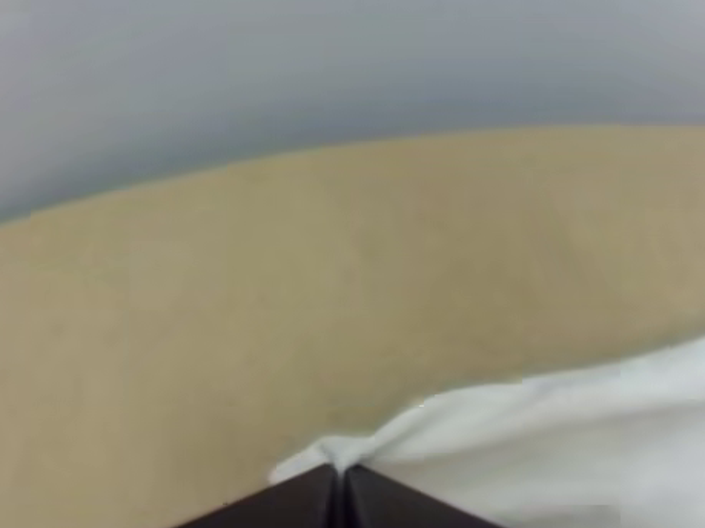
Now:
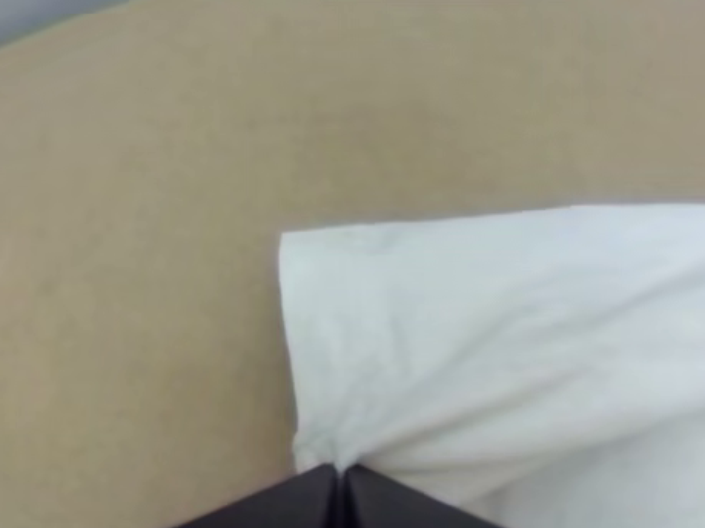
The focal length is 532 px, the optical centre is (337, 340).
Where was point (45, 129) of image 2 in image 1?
[75, 371]
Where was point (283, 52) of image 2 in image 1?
[370, 301]
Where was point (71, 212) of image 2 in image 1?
[109, 508]
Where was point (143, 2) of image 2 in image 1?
[196, 187]
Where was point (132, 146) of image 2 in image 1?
[181, 428]
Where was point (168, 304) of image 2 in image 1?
out of view
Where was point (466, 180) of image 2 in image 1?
[583, 513]
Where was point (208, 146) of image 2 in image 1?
[275, 447]
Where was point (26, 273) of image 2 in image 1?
out of view
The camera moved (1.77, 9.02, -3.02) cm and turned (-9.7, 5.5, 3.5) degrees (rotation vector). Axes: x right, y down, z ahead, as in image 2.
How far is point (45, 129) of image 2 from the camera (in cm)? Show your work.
Match in image 1: (75, 371)
Lens distortion: too large to triangulate
Depth by eye ≈ 21.7 cm
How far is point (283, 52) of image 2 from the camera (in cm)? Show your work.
Match in image 1: (370, 301)
Lens distortion: too large to triangulate
Depth by eye ≈ 23.1 cm
